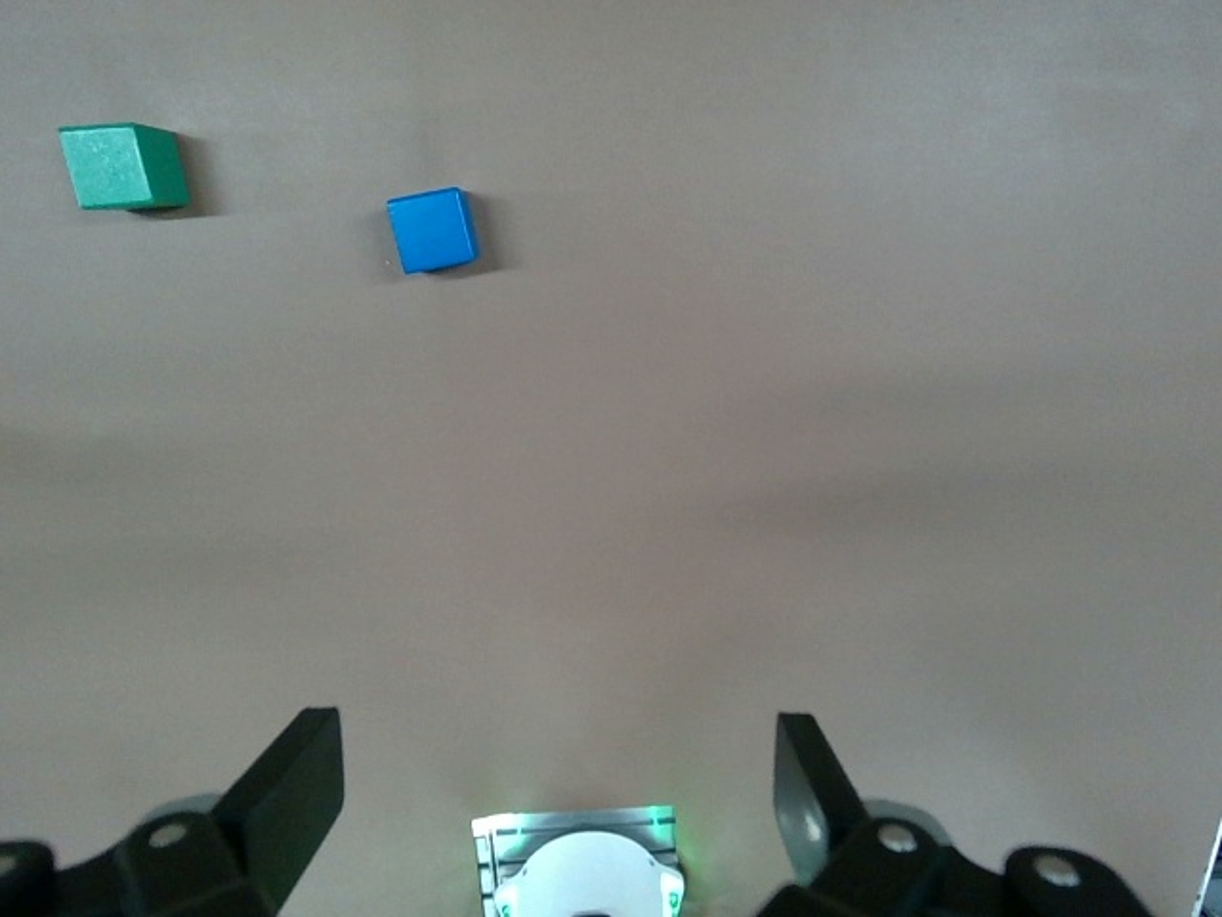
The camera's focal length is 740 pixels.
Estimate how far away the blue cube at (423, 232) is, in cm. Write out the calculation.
Physical size ≈ 5.3 cm
Edges: (396, 239), (472, 222)
Apparent size = √((472 - 396)² + (239 - 222)²) = 78 px
Distance from the camera = focal length × physical size / apparent size = 740 × 5.3 / 78 = 50.3 cm
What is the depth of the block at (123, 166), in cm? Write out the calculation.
Physical size ≈ 5.2 cm
Edges: (121, 123), (126, 208)
Apparent size = √((126 - 121)² + (208 - 123)²) = 85 px
Distance from the camera = focal length × physical size / apparent size = 740 × 5.2 / 85 = 45.3 cm
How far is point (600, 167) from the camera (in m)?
0.54
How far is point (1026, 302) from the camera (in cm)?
58.8
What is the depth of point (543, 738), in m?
0.69
